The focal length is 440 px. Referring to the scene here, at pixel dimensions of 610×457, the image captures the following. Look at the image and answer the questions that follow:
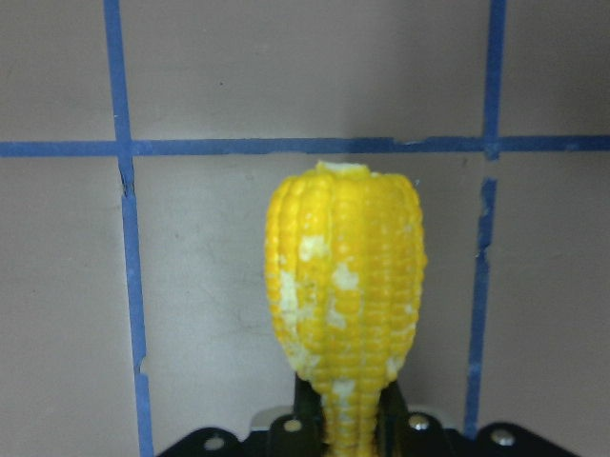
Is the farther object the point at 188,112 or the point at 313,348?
the point at 188,112

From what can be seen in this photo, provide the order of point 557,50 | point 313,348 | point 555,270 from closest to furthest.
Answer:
point 313,348, point 557,50, point 555,270

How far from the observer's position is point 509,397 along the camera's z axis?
12.66 inches

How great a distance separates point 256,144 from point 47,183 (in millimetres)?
144

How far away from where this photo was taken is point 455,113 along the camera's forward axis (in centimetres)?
28.2

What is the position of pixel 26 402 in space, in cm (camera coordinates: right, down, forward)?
(-21.0, 13.0, 32.5)

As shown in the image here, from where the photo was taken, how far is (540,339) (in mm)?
313

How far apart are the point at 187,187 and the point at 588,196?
10.50 inches

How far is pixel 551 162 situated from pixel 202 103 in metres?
0.230

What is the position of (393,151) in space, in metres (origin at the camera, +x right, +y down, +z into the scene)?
(0.054, -0.050, 0.287)

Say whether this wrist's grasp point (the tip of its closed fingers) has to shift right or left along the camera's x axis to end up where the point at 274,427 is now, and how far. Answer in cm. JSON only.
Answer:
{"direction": "left", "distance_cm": 2.1}

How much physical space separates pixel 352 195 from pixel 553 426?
307 millimetres

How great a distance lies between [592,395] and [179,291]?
0.307 meters

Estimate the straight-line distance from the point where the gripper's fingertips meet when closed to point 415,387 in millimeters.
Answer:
183

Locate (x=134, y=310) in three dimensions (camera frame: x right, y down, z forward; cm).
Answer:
(-12.3, 5.9, 31.1)

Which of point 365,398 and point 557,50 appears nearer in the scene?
point 365,398

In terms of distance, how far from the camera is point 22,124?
28.8 cm

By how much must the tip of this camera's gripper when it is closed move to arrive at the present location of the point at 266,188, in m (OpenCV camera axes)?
(-0.040, -0.085, 0.132)

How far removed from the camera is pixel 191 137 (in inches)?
11.33

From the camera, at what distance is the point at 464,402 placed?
12.69 inches

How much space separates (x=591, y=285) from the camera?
0.304 m

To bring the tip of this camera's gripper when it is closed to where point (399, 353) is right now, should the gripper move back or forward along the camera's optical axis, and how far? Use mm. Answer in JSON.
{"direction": "back", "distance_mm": 34}

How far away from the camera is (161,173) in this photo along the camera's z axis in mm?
292

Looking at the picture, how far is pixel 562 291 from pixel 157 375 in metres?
0.293

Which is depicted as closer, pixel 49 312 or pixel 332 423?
pixel 332 423

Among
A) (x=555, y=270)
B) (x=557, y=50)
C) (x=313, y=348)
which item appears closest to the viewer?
(x=313, y=348)

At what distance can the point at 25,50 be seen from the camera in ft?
0.918
